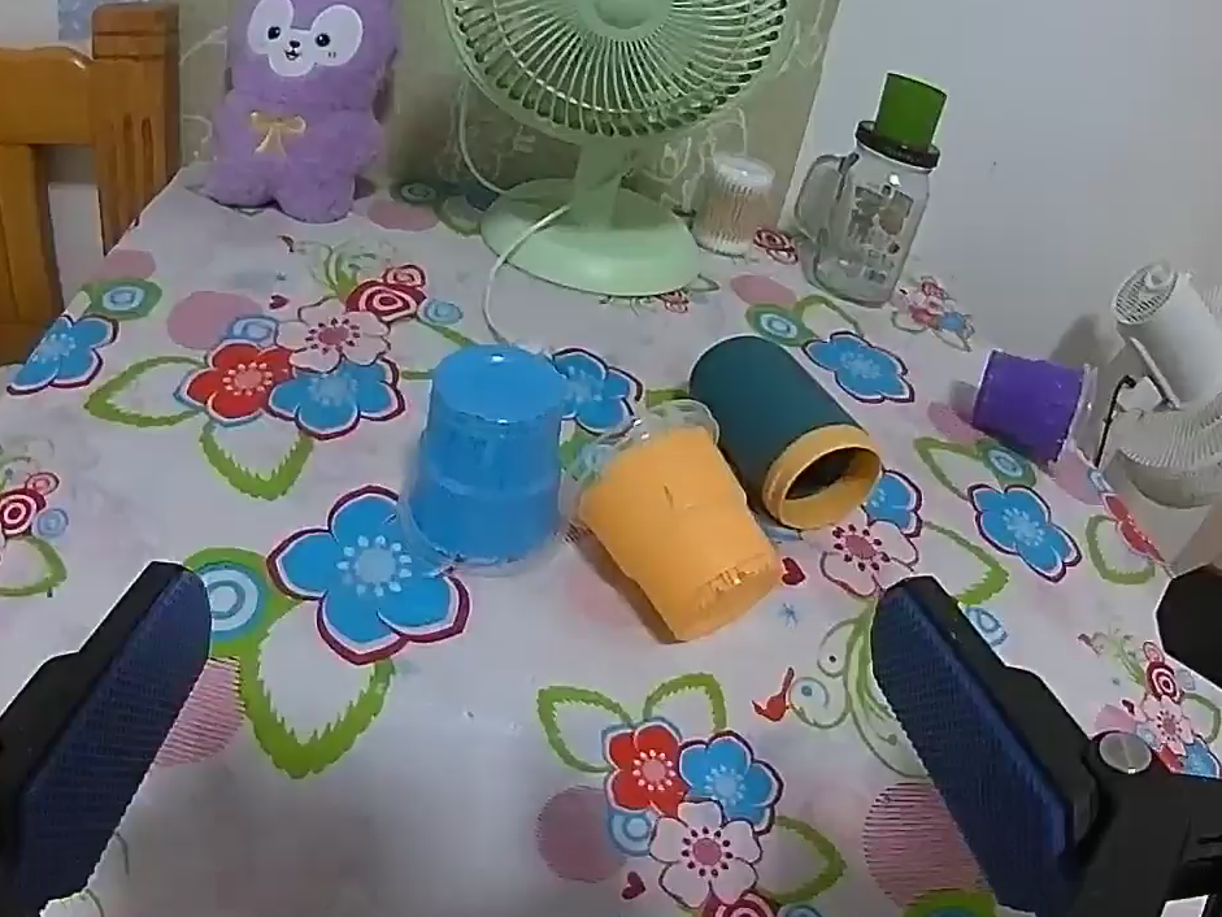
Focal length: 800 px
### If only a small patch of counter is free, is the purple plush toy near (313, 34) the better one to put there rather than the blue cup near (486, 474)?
No.

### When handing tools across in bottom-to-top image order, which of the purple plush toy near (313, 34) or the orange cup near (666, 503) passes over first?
The orange cup.

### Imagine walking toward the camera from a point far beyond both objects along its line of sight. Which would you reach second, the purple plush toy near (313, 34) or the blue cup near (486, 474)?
The blue cup.

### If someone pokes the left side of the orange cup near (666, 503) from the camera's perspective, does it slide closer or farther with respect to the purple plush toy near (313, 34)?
Farther.

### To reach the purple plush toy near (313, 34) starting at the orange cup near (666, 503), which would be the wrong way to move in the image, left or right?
Right.

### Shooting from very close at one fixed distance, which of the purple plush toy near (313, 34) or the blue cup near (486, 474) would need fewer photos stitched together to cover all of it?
The blue cup.

